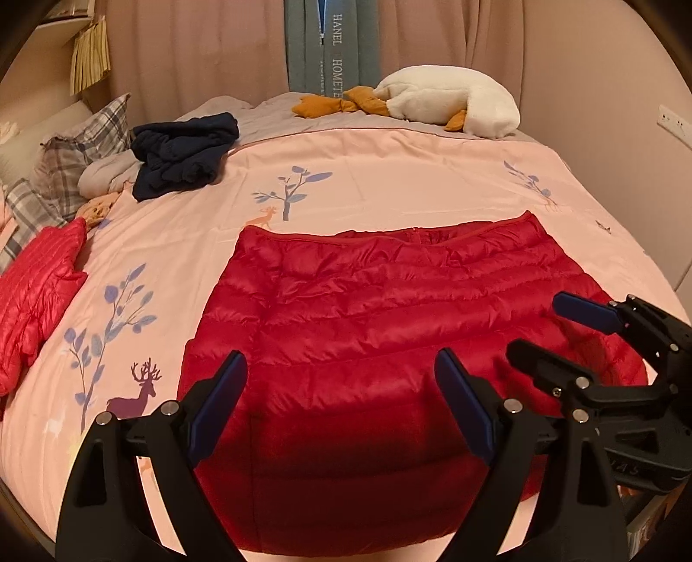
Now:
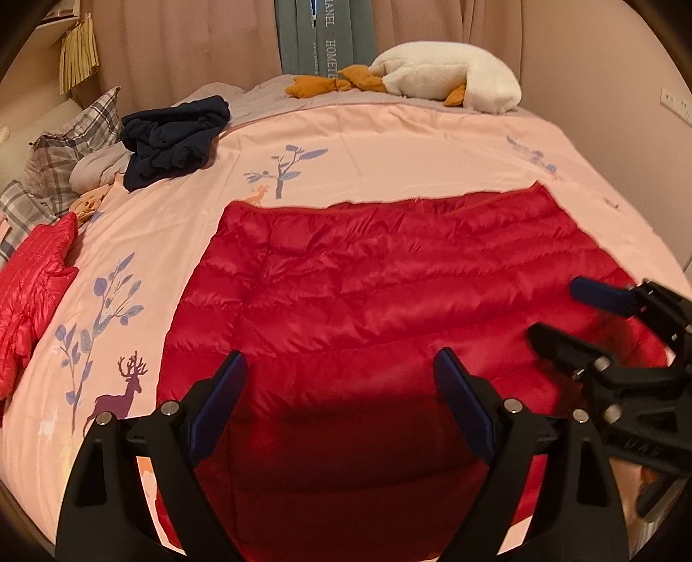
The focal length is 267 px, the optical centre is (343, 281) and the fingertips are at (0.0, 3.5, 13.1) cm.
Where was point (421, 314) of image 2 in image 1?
[414, 332]
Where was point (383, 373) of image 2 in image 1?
[382, 380]
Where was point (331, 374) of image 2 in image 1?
[338, 381]
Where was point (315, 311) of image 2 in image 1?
[324, 329]
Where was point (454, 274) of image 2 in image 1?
[443, 300]
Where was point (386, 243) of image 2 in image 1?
[385, 271]
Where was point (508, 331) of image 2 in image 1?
[489, 349]
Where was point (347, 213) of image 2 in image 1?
[352, 243]
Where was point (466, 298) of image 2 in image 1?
[452, 319]
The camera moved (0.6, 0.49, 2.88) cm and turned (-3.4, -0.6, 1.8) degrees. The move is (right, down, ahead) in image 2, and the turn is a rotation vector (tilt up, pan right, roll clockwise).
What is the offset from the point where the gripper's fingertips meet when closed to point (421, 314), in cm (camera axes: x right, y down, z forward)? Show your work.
Same point in image 1: (414, 332)
Lens distortion: small
Without the rotation = (414, 332) rotated by (3.4, 0.6, -1.8) degrees = (418, 314)
Disparity in x = 418 − 421 = -3 px, too small to triangulate
Depth by eye ≈ 12.7 cm
Right of the camera ≈ 3.9 cm
Down from the camera ≈ 1.6 cm
Offset = (right, down, depth) − fingertips = (3.9, 1.6, 12.7) − (0.0, 3.5, 13.1) = (3.9, -1.9, -0.4) cm
Is that point where the fingertips would close? no
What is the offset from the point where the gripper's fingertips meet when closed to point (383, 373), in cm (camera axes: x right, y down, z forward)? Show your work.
Same point in image 1: (382, 380)
Lens distortion: too large to triangulate
Depth by eye ≈ 11.4 cm
Right of the camera ≈ 1.8 cm
Down from the camera ≈ 4.1 cm
Offset = (right, down, depth) − fingertips = (1.8, 4.1, 11.4) − (0.0, 3.5, 13.1) = (1.8, 0.6, -1.7) cm
Is that point where the fingertips would close? yes
